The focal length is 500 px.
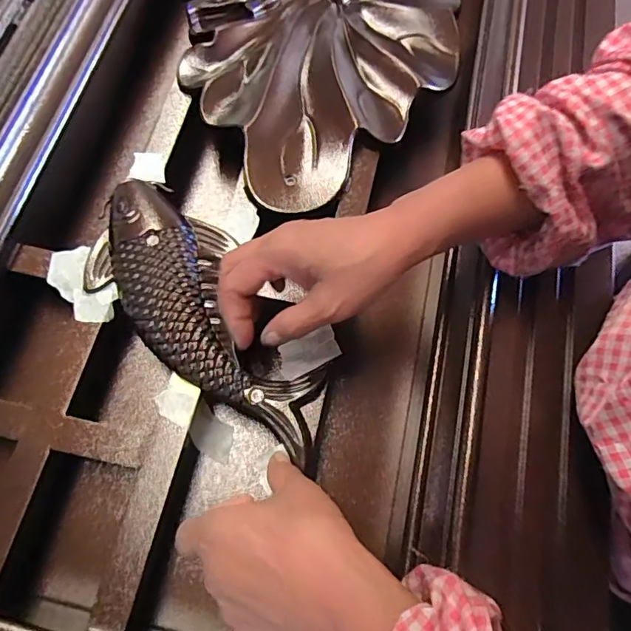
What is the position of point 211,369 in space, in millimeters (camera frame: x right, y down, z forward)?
(-77, 40, 373)

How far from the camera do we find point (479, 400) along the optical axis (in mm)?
345

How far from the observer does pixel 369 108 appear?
0.455 metres

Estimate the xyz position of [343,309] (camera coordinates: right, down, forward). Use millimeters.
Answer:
(17, -4, 311)

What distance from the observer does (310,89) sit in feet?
1.536

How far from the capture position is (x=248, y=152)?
17.09 inches

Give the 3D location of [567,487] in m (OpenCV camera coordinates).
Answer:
(0.172, 0.117, 0.342)

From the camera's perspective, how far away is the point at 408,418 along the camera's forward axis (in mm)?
419

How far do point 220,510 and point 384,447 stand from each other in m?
0.162

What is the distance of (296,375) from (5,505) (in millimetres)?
227

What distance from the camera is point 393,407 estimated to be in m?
0.423

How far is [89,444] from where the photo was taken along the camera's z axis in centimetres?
36.2

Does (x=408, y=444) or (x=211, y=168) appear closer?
(x=408, y=444)

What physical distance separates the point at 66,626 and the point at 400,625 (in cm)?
27.3

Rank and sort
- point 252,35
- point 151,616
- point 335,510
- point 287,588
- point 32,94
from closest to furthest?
point 287,588, point 335,510, point 151,616, point 32,94, point 252,35

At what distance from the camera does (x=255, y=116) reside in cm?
44.5

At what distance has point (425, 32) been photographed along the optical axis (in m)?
0.498

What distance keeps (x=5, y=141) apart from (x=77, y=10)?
0.158 m

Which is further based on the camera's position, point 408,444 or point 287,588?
point 408,444

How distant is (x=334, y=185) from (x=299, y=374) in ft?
0.552

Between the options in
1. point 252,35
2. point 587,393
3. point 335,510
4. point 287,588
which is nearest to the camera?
point 287,588

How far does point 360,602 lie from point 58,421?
0.258 metres

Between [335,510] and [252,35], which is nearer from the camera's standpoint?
[335,510]
